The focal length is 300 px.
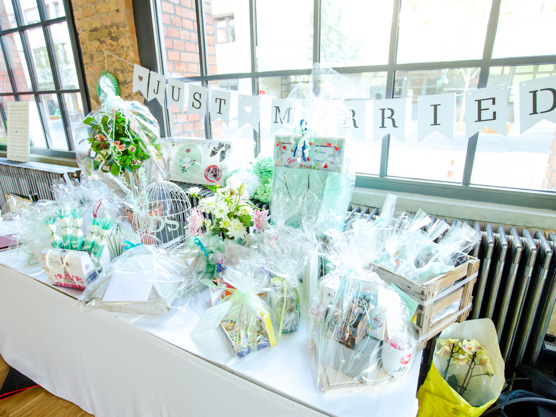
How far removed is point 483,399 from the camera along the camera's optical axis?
1011 millimetres

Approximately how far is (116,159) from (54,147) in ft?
7.27

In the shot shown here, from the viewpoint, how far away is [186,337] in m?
0.94

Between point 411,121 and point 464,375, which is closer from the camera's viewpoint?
point 464,375

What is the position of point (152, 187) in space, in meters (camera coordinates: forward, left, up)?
(1.45, 0.60, 0.10)

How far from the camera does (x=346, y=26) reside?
1.55 metres

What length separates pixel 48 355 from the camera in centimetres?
134

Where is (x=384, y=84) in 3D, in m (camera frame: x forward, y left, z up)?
(1.52, -0.53, 0.63)

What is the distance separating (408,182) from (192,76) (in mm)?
1531

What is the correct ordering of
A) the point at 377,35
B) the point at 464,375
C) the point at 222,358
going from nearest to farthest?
the point at 222,358, the point at 464,375, the point at 377,35

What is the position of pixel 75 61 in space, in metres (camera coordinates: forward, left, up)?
(2.35, 1.58, 1.15)

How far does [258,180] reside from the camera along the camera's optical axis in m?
1.54

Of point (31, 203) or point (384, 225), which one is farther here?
point (31, 203)

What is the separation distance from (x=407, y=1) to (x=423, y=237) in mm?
1110

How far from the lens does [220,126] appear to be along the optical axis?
2141 millimetres

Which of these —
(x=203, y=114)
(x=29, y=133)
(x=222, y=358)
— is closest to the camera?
(x=222, y=358)

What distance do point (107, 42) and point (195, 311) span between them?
2.09m

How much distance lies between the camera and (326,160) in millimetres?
1217

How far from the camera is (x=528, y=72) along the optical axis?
4.16 feet

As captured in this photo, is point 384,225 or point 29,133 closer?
point 384,225

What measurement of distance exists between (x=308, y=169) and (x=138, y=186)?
94 centimetres

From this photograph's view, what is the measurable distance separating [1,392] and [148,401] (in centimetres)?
100

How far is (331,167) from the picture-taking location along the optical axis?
121 cm
